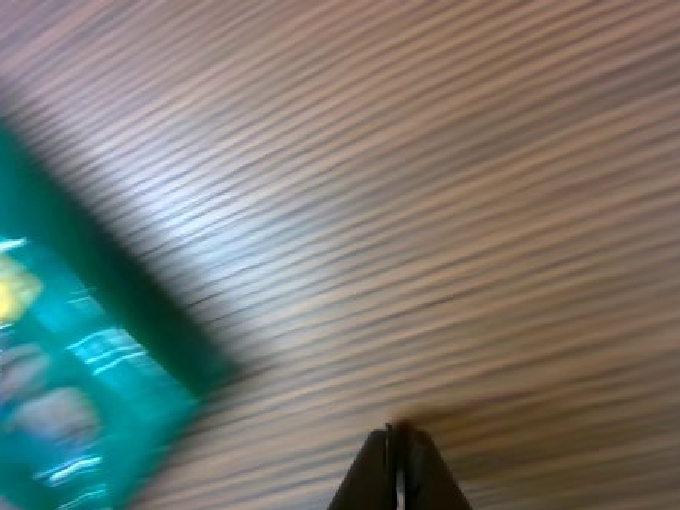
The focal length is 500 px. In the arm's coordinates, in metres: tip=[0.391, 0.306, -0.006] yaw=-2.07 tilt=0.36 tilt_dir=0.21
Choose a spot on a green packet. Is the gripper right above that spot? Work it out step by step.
Green packet: pixel (72, 370)
Spot straight below the gripper: (404, 442)
Error right in the image ≈ -0.073 m
Error up in the image ≈ 0.010 m
Image right, in the arm's axes = (cos(yaw), sin(yaw)) = (cos(-2.07), sin(-2.07)) = (-0.479, -0.878)
Image up, in the arm's axes = (-sin(yaw), cos(yaw)) = (0.878, -0.479)
Move = error right × image right + error up × image up = -0.073 × (-0.479, -0.878) + 0.010 × (0.878, -0.479) = (0.044, 0.059) m
New position = tip + move = (0.391, 0.306) + (0.044, 0.059) = (0.435, 0.365) m
Length of the move = √(0.044² + 0.059²) = 0.074 m
Lined up (within 0.02 m)? 0.074 ≥ 0.02, so no
